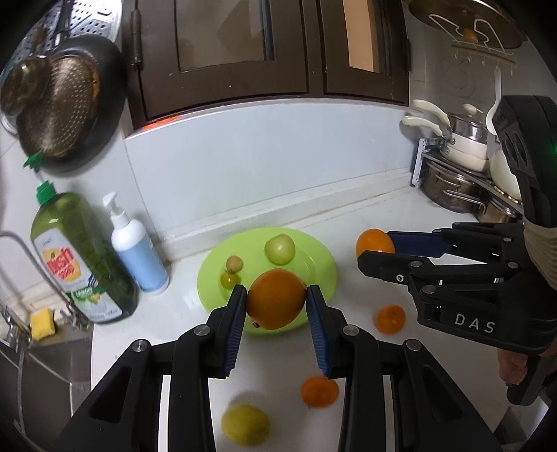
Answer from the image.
Point <95, 191> appears at a camera distance of 25.8 centimeters.
Depth comparison of the green plate at <313, 250> and the small orange fruit at <319, 391>: the farther is the green plate.
Point <363, 129> has a depth from the camera of 41.7 centimeters.
A string stretched from point <284, 84> to point <410, 166> would measure 46.9 centimeters.
